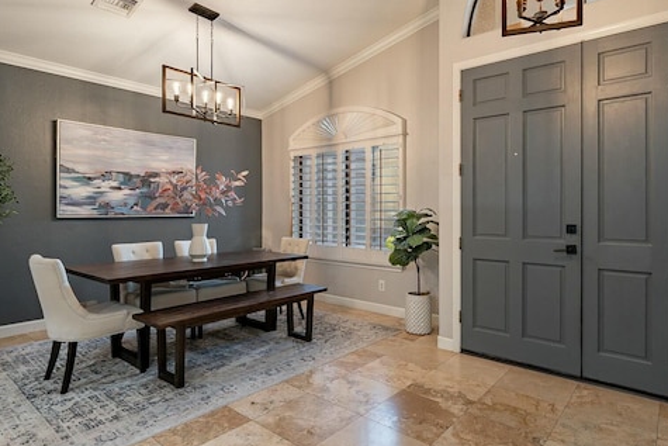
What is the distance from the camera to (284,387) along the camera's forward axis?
3.01m

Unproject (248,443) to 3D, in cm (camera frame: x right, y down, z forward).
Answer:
(-47, 122, 230)

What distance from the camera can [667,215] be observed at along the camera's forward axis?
2647mm

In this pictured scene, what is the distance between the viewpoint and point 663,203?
2657 millimetres

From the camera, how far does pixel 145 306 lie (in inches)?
130

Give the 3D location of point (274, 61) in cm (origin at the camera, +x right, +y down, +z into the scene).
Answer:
(-72, -202, 500)

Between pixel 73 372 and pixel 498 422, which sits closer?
pixel 498 422

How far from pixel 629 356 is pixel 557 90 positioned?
202 centimetres

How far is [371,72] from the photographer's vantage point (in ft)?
16.3

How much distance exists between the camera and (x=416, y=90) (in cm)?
454

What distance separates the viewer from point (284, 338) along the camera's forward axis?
414 centimetres

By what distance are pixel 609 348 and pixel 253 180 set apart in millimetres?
4949

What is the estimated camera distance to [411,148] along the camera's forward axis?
15.2 ft

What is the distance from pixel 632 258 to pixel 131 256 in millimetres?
4423

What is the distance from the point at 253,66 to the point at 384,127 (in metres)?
1.82

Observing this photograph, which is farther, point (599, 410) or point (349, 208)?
point (349, 208)

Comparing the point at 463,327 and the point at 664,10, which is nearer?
the point at 664,10

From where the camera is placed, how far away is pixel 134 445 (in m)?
2.31

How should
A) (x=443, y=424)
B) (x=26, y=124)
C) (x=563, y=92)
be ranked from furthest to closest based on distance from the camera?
(x=26, y=124) → (x=563, y=92) → (x=443, y=424)

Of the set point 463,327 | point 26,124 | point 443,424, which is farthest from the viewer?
point 26,124

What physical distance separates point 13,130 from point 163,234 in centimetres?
188

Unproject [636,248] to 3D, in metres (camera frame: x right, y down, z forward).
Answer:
(2.13, 0.18, 2.78)

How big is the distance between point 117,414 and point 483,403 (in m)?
2.37
